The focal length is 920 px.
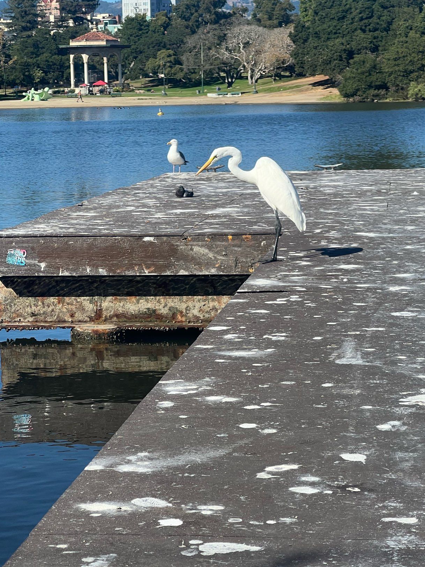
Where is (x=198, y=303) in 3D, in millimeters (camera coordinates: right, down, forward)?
(-169, 236, 10743)

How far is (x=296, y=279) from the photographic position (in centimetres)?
751

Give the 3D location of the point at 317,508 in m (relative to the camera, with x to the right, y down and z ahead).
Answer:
(0.38, 0.82, 3.37)

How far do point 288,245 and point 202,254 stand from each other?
3.16 ft

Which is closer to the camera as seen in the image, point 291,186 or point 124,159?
point 291,186

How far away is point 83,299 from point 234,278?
1.84 meters

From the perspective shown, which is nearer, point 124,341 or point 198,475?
point 198,475

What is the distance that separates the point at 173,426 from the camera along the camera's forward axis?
4.26 m

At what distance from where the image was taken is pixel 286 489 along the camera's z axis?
354 centimetres

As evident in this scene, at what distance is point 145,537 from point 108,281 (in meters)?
7.48

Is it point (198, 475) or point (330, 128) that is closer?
point (198, 475)

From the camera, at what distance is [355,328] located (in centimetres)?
589

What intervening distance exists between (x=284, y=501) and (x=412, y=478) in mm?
538

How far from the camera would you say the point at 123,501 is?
11.4 feet

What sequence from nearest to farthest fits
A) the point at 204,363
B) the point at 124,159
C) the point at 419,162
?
the point at 204,363 < the point at 419,162 < the point at 124,159

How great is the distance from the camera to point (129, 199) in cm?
1320

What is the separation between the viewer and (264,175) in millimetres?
8485

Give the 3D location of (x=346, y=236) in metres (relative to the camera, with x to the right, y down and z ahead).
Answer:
(1.39, -0.49, 9.53)

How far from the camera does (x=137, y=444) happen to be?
13.3ft

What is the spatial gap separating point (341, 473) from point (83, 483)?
1.03 meters

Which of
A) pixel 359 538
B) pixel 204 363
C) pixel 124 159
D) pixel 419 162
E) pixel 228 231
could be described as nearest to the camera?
pixel 359 538

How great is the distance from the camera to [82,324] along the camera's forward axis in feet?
35.6

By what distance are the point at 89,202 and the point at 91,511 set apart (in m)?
9.56
